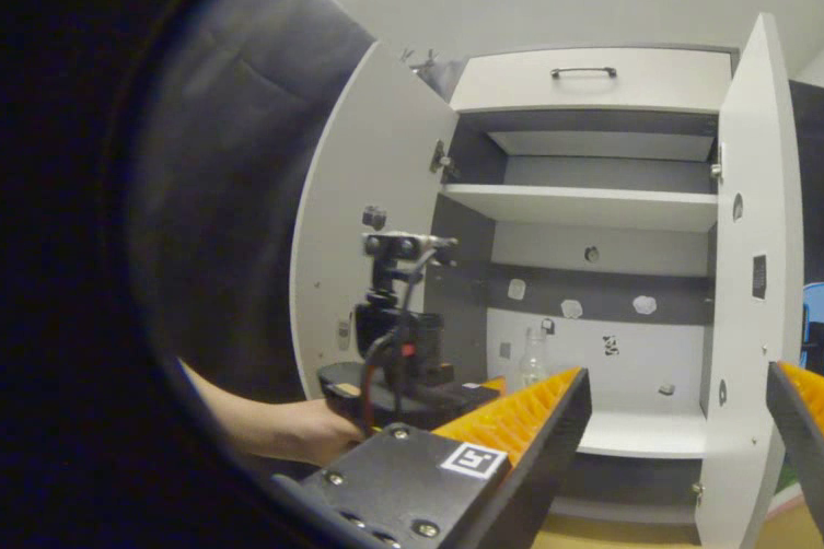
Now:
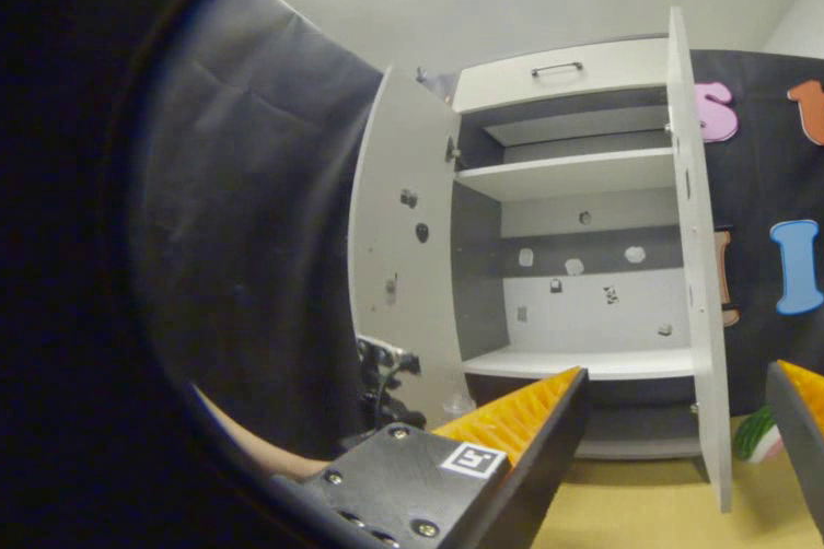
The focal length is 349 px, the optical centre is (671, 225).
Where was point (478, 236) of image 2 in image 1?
[463, 258]
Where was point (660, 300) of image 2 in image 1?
[667, 358]
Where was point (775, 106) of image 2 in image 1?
[821, 149]
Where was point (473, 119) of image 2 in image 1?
[474, 121]
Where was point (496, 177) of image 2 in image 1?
[494, 197]
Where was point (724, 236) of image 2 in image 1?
hidden
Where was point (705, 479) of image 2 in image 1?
[695, 543]
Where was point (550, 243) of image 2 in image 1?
[548, 277]
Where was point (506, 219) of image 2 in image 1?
[498, 241]
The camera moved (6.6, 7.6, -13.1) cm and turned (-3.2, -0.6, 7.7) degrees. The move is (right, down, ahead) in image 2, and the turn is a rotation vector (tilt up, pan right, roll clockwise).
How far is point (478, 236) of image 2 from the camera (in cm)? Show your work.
Match in image 1: (463, 258)
Lens distortion: too large to triangulate
Estimated depth ~ 75.3 cm
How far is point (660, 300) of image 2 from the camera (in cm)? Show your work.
Match in image 1: (667, 358)
Lens distortion: too large to triangulate
Estimated depth ~ 88.0 cm
